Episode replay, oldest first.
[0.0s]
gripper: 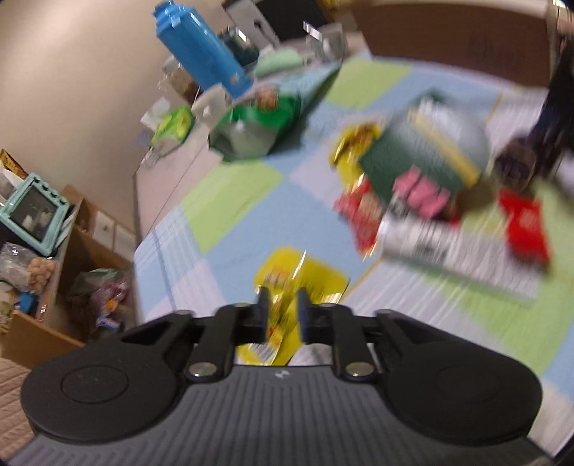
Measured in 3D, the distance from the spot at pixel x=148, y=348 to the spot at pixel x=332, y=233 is 8 in.
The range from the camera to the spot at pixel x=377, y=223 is 8 in.
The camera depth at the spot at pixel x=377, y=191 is 9 in.
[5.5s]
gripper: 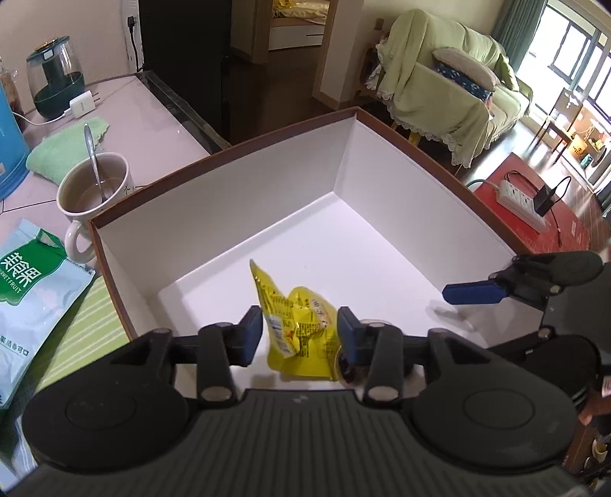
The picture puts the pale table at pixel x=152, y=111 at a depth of 16 in.
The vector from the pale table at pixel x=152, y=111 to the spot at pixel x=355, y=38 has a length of 62 in.
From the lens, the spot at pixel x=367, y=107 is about 74 in away.
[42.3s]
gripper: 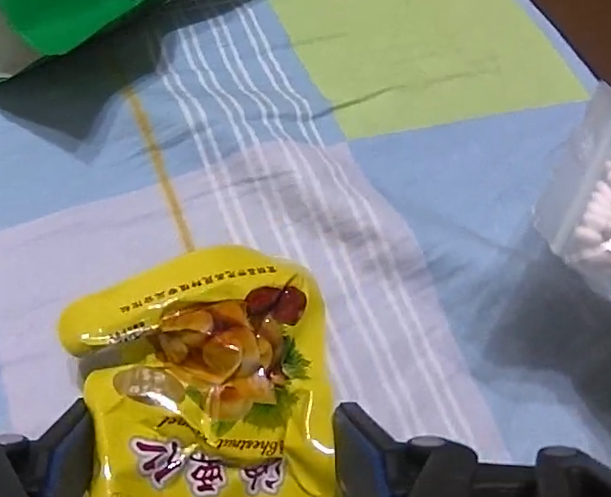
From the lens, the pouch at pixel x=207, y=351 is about 6 in away.
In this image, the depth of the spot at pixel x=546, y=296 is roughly 8 in.
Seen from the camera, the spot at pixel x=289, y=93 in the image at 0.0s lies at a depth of 15 in.
